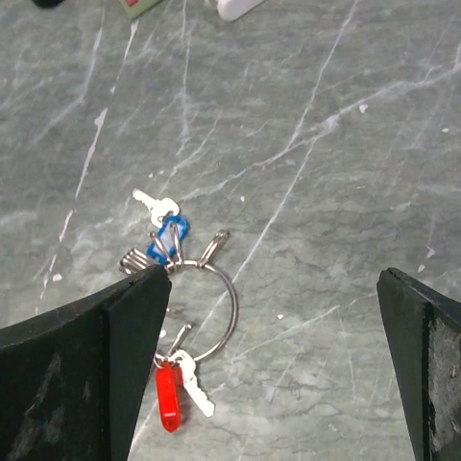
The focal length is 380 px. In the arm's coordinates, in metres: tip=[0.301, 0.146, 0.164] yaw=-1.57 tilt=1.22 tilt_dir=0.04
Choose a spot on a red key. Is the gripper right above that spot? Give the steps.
Red key: at (168, 379)
Going straight down, the gripper lands at: (309, 315)
Gap right in the picture ≈ -0.105 m
Gap up in the picture ≈ -0.047 m
Picture right, in the arm's axes = (cos(yaw), sin(yaw)) = (cos(-1.57), sin(-1.57)) = (0.001, -1.000)
Picture up, in the arm's axes = (-sin(yaw), cos(yaw)) = (1.000, 0.001)
Move = gap right × picture right + gap up × picture up = -0.105 × (0.001, -1.000) + (-0.047) × (1.000, 0.001) = (-0.047, 0.105) m
Goal = tip + move = (0.301, 0.146) + (-0.047, 0.105) = (0.254, 0.251) m
Distance to move = √((-0.047)² + 0.105²) = 0.115 m
Lined up (within 0.02 m)? 0.115 ≥ 0.02, so no
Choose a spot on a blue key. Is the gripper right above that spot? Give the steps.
Blue key: at (153, 252)
Going straight down, the gripper lands at: (309, 315)
Gap right in the picture ≈ -0.134 m
Gap up in the picture ≈ 0.055 m
Picture right, in the arm's axes = (cos(yaw), sin(yaw)) = (cos(-1.57), sin(-1.57)) = (0.001, -1.000)
Picture up, in the arm's axes = (-sin(yaw), cos(yaw)) = (1.000, 0.001)
Move = gap right × picture right + gap up × picture up = -0.134 × (0.001, -1.000) + 0.055 × (1.000, 0.001) = (0.055, 0.134) m
Goal = tip + move = (0.301, 0.146) + (0.055, 0.134) = (0.356, 0.280) m
Distance to move = √(0.055² + 0.134²) = 0.145 m
Lined up (within 0.02 m)? 0.145 ≥ 0.02, so no
